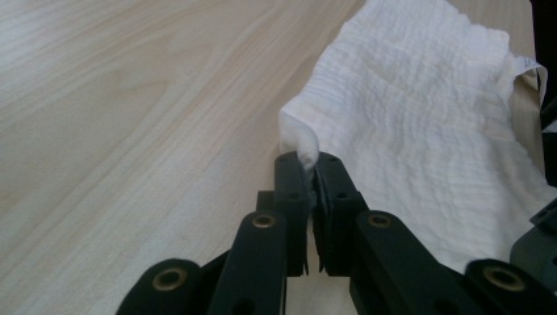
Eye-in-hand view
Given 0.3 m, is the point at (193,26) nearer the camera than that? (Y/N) Y
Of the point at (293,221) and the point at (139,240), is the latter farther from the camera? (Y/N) Y
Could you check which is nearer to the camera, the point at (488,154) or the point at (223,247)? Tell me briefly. The point at (223,247) is nearer the lens.
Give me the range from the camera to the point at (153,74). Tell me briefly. Looks like 0.154 m.
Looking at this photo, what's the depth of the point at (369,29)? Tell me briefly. The camera is 0.216 m from the point at (369,29).
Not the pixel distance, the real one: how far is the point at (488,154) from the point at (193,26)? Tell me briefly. Around 0.202 m.
